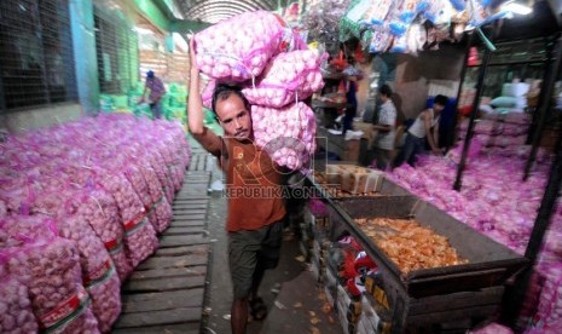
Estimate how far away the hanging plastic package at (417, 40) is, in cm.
327.5
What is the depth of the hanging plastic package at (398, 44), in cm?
334.6
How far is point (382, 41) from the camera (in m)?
3.71
